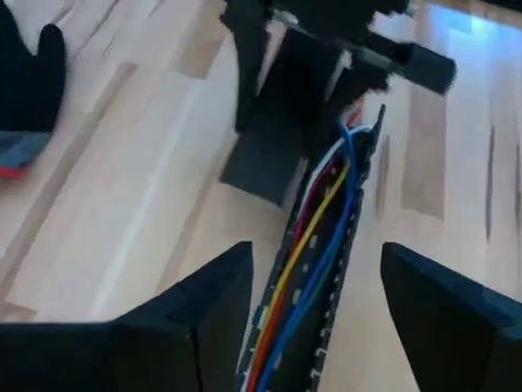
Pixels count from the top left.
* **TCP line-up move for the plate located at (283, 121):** left: 13 mm, up: 21 mm
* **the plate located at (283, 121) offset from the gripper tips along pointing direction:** 164 mm
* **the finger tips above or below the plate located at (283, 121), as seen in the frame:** below
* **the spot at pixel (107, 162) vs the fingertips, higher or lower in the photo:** higher
